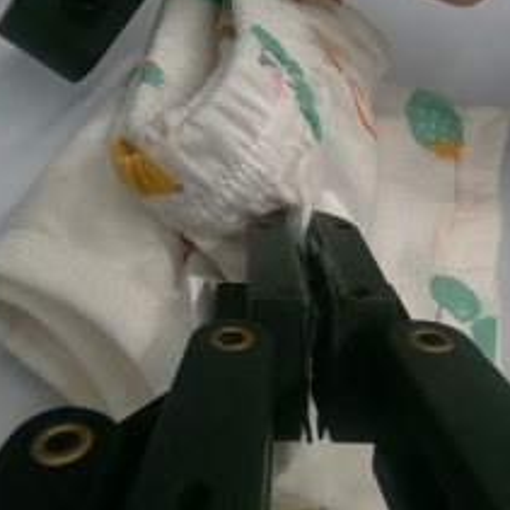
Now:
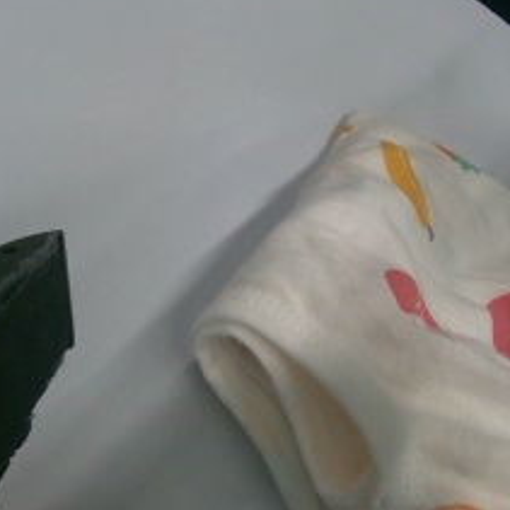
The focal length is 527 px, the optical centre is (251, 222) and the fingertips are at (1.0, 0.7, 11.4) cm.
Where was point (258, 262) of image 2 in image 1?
[24, 202]
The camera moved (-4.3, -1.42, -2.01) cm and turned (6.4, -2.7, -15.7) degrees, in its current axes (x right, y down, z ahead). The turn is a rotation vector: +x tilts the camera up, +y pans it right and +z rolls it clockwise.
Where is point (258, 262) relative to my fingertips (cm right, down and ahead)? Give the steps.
Same point in image 1: (24, 202)
Lens distortion: small
With the camera's turn undone = (24, 202) rotated by (-6.4, 2.7, 15.7) degrees = (59, 204)
Shift in x = 59 − 258 = -199 px
Pixels from centre = 59 − 251 = -192 px
Depth = (focal length × move right − pixels from centre × move ahead) / shift = (527 × (-4.3) − (-192) × (-2.01)) / (-199) = (-2266.1 − 385.92) / (-199) = -2652.02 / (-199) = 13.3 cm
Right of the camera = (x − centre x) × depth / focal length = (258 − 251) × 13.3 / 527 = 0.2 cm
Down from the camera = (y − centre y) × depth / focal length = (262 − 222) × 13.3 / 527 = 1.0 cm
From the fingertips = (right, down, depth) − fingertips = (0.2, 1.0, 13.3) − (1.0, 0.7, 11.4) = (-0.8, 0.3, 1.9) cm
Between the fingers? no
